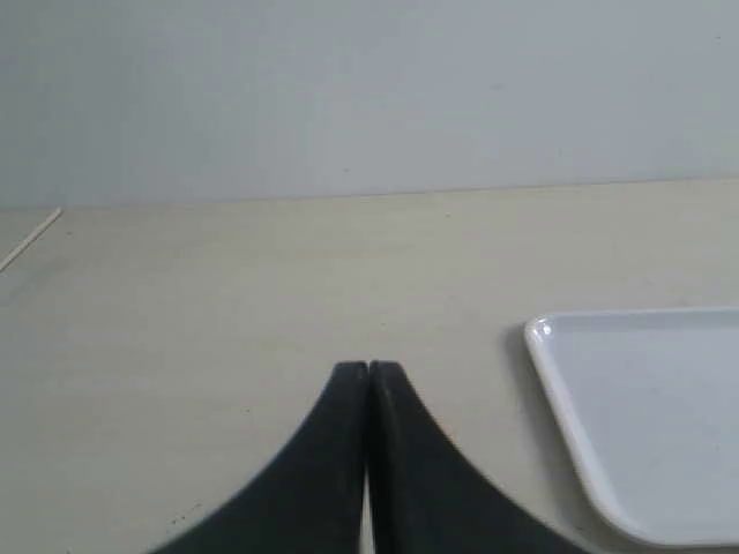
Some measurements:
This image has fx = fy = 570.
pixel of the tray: (647, 417)
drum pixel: No drum in view
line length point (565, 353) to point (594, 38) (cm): 36.5
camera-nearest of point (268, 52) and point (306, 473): point (306, 473)
